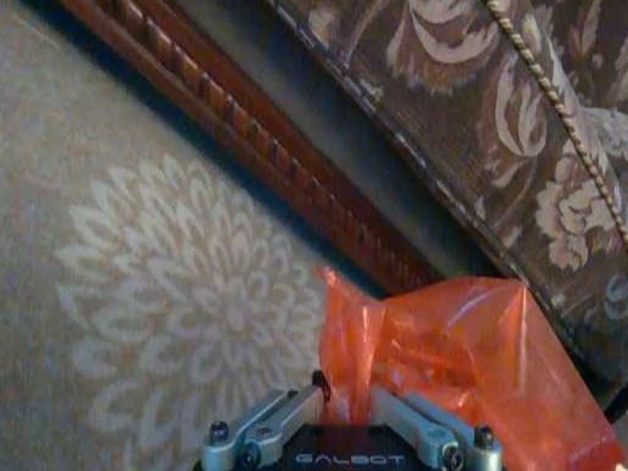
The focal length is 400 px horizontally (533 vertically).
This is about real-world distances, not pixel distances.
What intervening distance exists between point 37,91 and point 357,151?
0.433 meters

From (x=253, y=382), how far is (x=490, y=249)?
408 millimetres

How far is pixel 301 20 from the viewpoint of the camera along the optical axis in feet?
1.458

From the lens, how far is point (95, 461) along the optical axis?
0.345m

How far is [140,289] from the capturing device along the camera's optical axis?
0.460 metres

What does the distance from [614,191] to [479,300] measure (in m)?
0.607

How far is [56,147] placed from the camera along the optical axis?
467 mm

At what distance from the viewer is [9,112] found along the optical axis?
1.457ft

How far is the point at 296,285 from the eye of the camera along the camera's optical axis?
694 mm

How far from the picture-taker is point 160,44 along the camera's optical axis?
509mm

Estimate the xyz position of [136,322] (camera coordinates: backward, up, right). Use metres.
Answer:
(-0.438, -0.073, -0.197)

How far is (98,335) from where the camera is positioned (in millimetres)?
400

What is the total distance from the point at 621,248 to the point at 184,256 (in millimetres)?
749

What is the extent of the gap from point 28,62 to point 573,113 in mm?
739

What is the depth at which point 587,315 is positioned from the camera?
749 mm

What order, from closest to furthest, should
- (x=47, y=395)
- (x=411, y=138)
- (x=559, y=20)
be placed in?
(x=47, y=395), (x=411, y=138), (x=559, y=20)

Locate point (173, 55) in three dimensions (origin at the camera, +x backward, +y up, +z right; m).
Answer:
(-0.516, 0.175, -0.182)

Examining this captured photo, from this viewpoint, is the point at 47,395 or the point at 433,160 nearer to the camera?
the point at 47,395

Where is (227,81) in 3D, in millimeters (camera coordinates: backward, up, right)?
(-546, 158, -118)

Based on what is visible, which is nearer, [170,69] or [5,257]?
[5,257]

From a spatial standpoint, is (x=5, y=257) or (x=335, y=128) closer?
(x=5, y=257)

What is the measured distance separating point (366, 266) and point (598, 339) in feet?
1.639

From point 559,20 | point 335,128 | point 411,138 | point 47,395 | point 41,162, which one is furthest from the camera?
point 559,20
